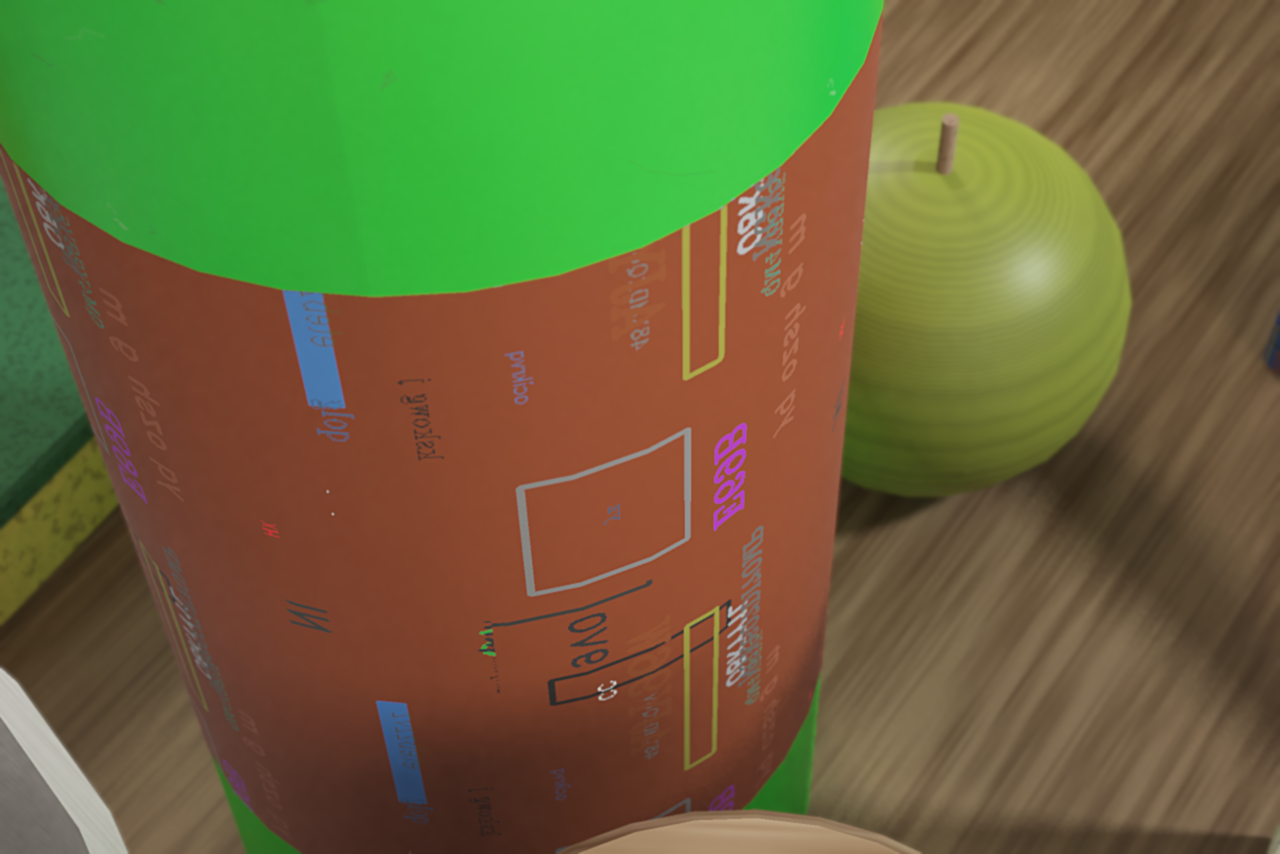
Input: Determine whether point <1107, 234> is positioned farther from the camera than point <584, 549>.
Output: Yes
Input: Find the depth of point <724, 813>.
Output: 0.208 m
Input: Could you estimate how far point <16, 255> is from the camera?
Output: 0.355 m
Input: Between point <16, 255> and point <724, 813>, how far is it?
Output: 0.198 m
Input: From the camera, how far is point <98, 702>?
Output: 0.330 m
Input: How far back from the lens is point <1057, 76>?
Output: 0.414 m
